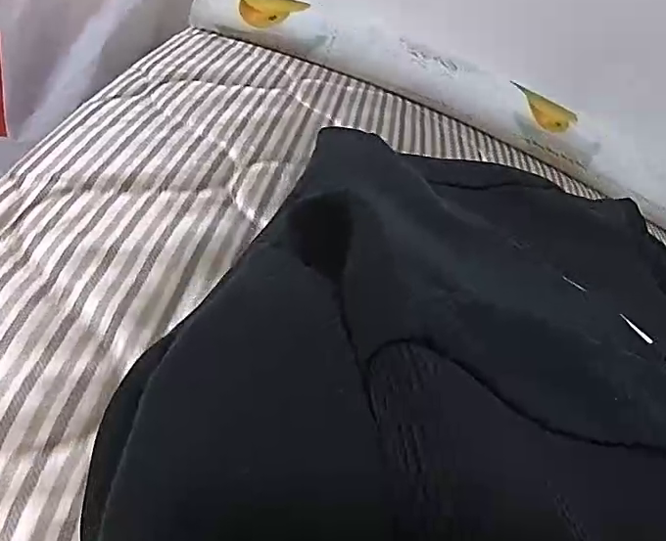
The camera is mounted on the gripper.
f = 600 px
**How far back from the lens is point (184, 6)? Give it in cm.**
47.5 centimetres

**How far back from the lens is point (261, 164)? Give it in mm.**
319 millimetres

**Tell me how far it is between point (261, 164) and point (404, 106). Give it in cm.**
18.9 centimetres

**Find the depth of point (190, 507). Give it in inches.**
3.7 inches

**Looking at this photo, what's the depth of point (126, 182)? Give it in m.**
0.270 metres

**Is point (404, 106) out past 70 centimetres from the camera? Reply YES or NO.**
NO

